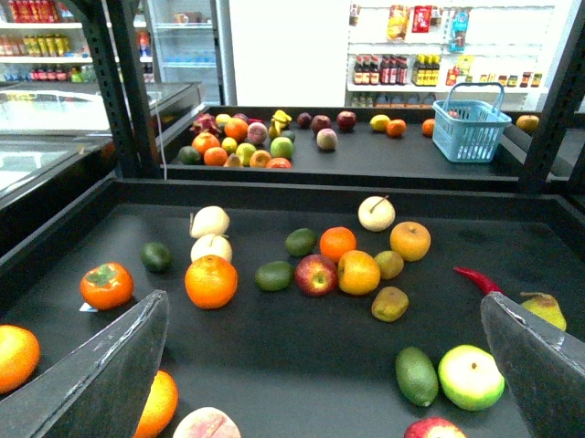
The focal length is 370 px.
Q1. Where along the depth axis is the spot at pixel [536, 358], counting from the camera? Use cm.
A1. 8.0 centimeters

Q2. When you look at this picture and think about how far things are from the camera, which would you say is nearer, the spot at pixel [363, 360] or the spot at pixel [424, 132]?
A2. the spot at pixel [363, 360]

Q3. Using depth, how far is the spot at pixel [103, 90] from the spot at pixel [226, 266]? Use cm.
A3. 59.8 centimeters

